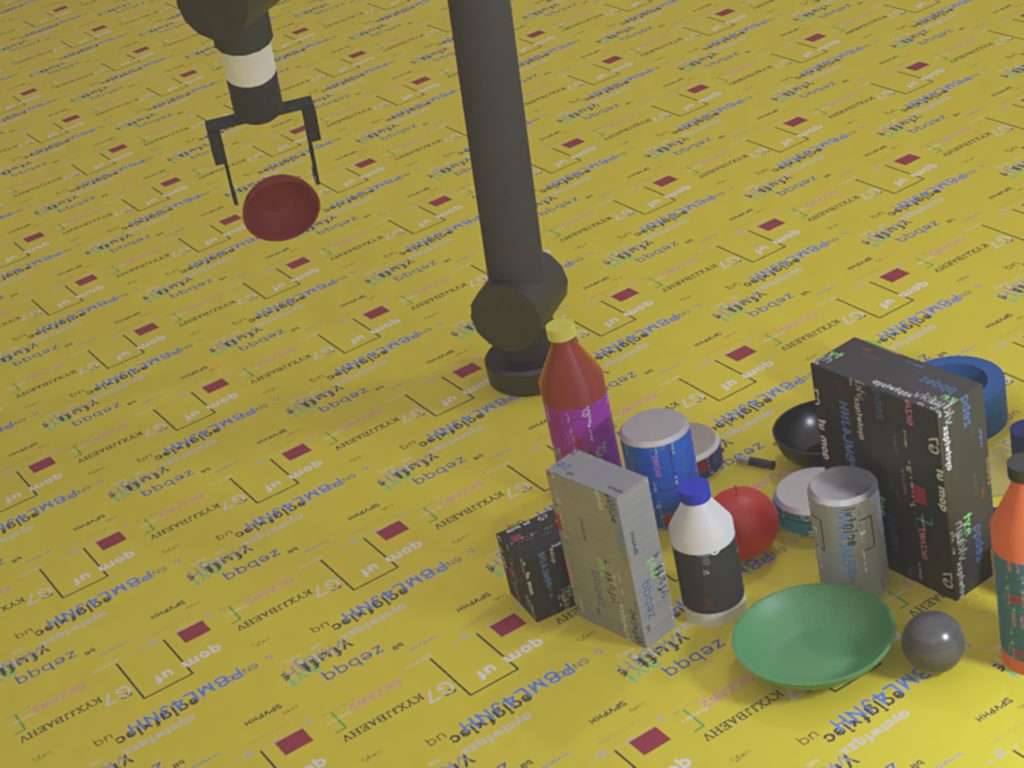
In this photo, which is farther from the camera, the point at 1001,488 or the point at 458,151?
the point at 458,151

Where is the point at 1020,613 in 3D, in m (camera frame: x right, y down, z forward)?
(0.441, 0.199, 1.646)

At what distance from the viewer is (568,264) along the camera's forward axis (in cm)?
258.2

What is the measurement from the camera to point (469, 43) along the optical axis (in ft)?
6.840

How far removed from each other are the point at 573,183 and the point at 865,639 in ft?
3.969

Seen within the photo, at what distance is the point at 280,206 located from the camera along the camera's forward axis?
7.768 feet

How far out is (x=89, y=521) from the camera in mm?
2238

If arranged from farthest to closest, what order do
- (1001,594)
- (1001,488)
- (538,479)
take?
(538,479) → (1001,488) → (1001,594)

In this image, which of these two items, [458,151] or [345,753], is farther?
[458,151]

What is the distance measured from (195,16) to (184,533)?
58.3cm

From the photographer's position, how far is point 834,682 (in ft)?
5.507

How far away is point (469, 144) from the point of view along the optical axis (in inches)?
85.43

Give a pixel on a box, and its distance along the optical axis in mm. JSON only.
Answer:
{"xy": [913, 458], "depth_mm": 1743}

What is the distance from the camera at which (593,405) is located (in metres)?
1.994

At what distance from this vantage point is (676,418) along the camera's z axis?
196.3 cm

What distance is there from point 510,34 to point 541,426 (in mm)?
455

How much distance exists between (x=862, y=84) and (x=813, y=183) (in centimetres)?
35.0

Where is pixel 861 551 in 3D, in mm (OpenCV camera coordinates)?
(328, 157, 1779)
